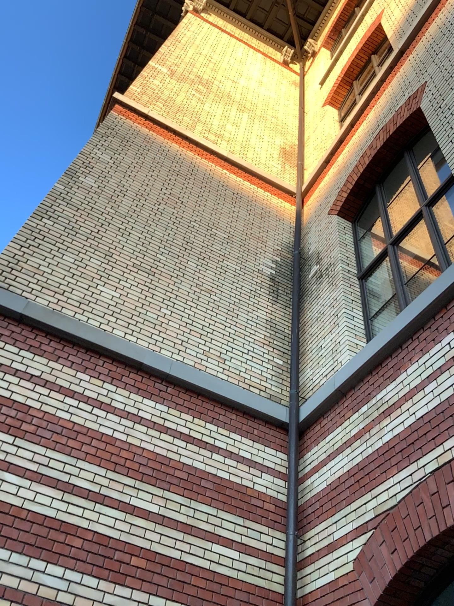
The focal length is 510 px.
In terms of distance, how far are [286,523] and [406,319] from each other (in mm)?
2039

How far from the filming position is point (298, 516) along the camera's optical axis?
4453 millimetres

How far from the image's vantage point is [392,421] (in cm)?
390

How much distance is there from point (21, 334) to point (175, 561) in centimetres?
234

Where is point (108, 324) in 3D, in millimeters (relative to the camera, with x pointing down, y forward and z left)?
(267, 4992, 1159)

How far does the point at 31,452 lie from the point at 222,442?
5.63 feet

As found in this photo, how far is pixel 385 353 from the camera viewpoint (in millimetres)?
4359

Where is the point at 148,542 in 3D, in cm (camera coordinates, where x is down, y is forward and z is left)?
(186, 385, 59)

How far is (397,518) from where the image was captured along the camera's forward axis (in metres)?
3.39

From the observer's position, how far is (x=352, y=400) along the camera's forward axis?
457 cm

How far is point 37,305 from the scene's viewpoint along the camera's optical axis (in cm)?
480

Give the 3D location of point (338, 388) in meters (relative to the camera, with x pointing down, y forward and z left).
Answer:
(0.86, 4.78, -1.06)

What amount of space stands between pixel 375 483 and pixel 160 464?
5.82 ft

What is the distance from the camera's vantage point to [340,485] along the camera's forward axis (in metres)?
4.16

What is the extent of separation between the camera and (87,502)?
384cm

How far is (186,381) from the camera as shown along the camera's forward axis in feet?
16.3

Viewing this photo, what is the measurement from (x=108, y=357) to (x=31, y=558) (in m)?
1.82

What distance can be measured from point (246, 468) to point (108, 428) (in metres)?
1.33
